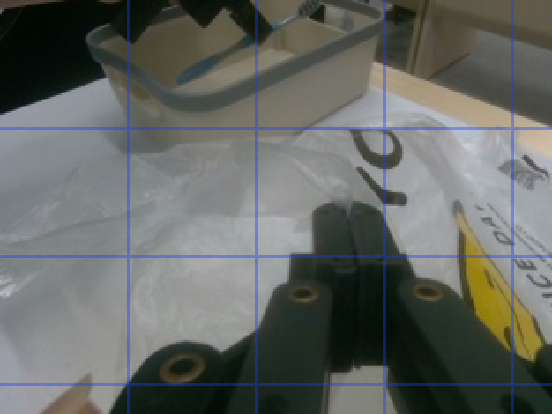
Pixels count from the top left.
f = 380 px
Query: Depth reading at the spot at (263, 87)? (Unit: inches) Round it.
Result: 13 inches.
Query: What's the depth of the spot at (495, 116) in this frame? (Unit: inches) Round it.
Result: 17 inches.
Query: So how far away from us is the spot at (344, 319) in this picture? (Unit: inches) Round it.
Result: 3 inches.
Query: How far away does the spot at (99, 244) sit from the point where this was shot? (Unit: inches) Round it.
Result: 12 inches.
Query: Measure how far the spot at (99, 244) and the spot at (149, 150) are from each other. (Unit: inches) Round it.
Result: 5 inches.
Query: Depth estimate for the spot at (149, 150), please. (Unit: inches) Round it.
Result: 15 inches.
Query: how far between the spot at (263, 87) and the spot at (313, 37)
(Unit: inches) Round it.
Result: 9 inches.
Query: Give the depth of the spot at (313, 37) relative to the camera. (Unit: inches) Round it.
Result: 20 inches.
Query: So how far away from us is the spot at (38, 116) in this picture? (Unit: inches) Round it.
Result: 18 inches.
